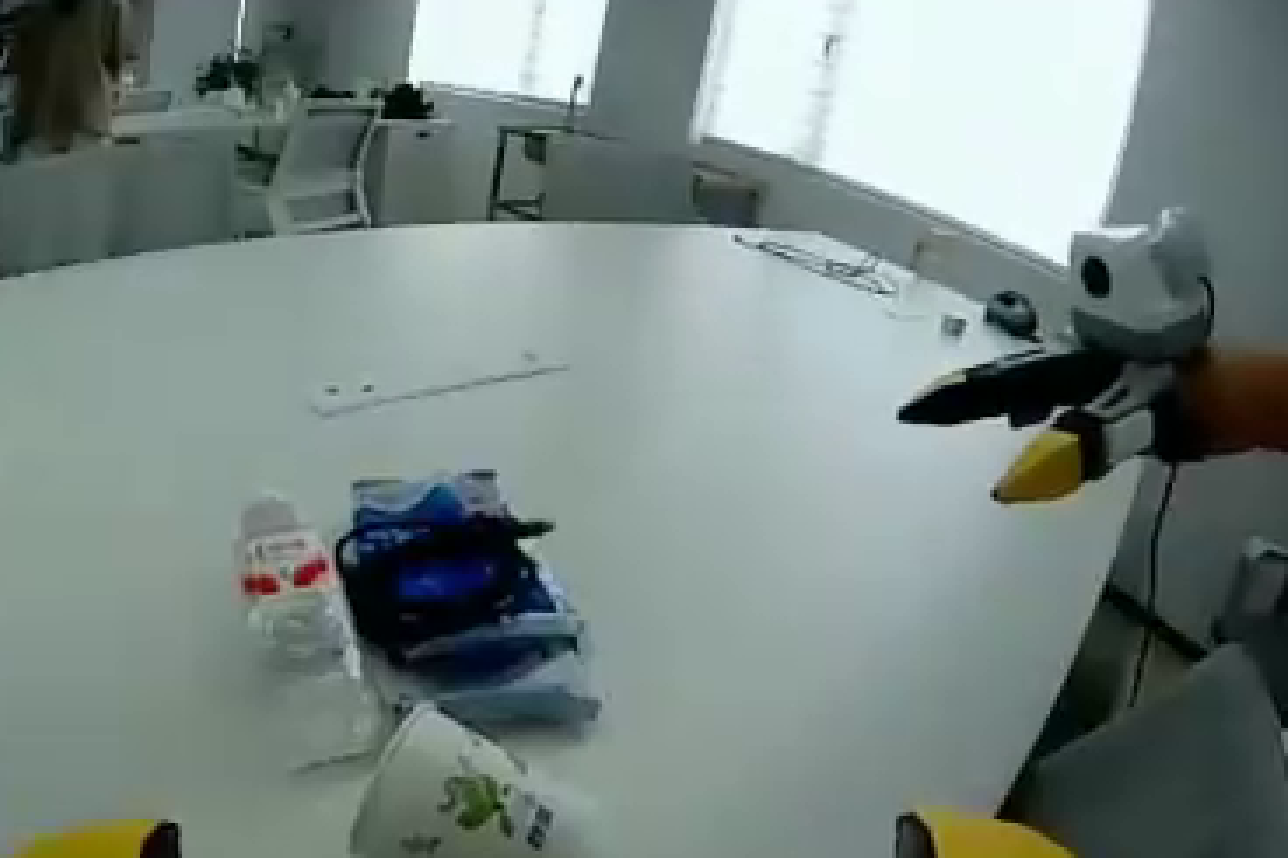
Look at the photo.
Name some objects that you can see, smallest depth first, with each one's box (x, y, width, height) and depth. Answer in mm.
1. clear plastic bottle: [238, 494, 144, 273]; 336 mm
2. black cable bundle: [336, 515, 217, 150]; 425 mm
3. black computer mouse: [984, 291, 56, 49]; 1502 mm
4. gray office chair: [242, 98, 136, 137]; 2505 mm

